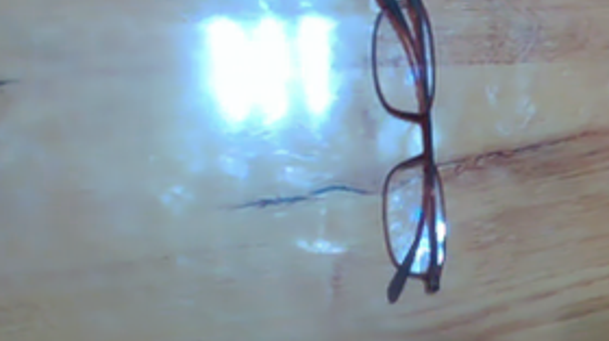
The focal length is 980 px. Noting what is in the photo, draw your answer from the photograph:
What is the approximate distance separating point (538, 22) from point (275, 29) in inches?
4.59

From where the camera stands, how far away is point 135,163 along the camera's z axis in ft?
1.403

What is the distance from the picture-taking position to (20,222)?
42.6cm

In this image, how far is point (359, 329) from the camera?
426 mm

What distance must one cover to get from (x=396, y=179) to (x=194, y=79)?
3.84 inches

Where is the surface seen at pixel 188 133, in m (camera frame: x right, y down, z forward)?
(-0.050, -0.016, 0.428)

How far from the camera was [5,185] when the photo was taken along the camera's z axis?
42.7 cm

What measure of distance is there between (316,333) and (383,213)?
59 millimetres

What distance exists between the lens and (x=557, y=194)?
16.86 inches

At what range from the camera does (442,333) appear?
1.397 feet

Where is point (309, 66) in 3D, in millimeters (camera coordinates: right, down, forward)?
(2, -46, 430)

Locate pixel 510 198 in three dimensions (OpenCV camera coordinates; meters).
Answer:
(0.091, 0.012, 0.428)

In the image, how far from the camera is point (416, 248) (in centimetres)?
42.7

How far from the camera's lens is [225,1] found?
430mm

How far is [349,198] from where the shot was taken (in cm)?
42.8

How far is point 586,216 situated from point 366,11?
5.22 inches

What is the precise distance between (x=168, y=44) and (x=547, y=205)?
179 millimetres

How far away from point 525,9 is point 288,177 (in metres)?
0.129
